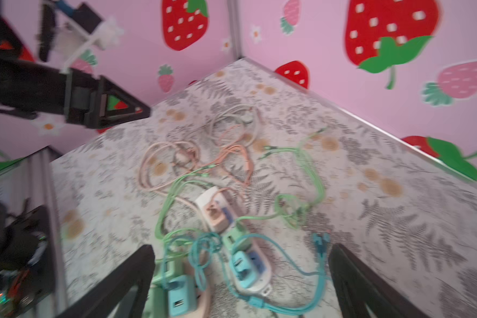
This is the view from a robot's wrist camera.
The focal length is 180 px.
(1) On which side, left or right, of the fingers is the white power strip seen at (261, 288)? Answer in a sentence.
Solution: To grasp the white power strip seen at (261, 288), the jaws have to slide right.
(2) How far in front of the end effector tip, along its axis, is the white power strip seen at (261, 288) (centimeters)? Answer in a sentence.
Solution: Only counting the approach direction, the white power strip seen at (261, 288) is forward of the fingertip plane by 10.4 centimeters.
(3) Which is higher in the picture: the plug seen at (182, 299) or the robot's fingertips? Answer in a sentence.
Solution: In the picture, the robot's fingertips appear higher than the plug seen at (182, 299).
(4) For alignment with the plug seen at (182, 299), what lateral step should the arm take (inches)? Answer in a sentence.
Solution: The side offset from the fingertips to the plug seen at (182, 299) works out to 3.1 inches left.
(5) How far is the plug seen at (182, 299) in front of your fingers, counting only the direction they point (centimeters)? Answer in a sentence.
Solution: The forward offset of the plug seen at (182, 299) from the gripper's fingertips along the gripper's axis is 7.4 centimeters.
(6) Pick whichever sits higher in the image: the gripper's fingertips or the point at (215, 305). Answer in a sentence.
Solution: The gripper's fingertips are higher in the image.
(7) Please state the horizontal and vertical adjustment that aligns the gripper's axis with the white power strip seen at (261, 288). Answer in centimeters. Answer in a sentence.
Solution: The sideways and vertical offset from the gripper's axis to the white power strip seen at (261, 288) is 3.4 centimeters right and 22.3 centimeters down.
